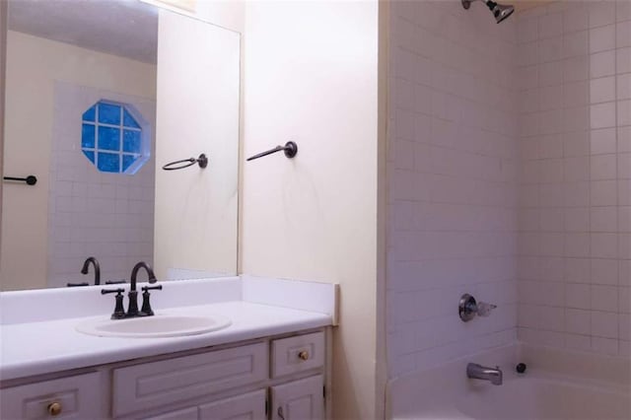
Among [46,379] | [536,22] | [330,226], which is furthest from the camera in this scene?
[536,22]

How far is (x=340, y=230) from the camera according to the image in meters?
1.94

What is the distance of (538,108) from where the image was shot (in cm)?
250

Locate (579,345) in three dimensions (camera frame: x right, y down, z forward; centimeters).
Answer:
(108, 56, 232)

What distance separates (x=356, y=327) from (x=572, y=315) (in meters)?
1.04

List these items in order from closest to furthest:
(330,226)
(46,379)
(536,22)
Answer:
(46,379) < (330,226) < (536,22)

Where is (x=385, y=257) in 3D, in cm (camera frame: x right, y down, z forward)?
(23, 16, 186)

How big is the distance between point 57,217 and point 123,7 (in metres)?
0.82

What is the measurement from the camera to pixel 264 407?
1752 millimetres

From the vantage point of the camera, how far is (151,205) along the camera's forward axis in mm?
2154

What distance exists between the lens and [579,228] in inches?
92.2

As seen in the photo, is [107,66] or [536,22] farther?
[536,22]

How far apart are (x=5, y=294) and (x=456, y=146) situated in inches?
64.9

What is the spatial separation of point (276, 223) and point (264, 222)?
7cm

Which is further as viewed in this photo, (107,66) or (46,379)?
(107,66)

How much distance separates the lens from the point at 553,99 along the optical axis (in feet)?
8.05

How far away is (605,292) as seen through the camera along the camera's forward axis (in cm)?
226

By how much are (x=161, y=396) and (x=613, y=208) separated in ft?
5.99

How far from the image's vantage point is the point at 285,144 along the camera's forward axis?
2.16 metres

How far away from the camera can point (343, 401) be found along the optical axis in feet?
6.29

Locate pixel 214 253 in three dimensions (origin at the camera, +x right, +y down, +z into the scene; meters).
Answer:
(-0.41, 0.18, 2.29)

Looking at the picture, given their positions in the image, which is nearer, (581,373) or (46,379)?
(46,379)

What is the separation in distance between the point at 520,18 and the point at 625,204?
3.14 ft
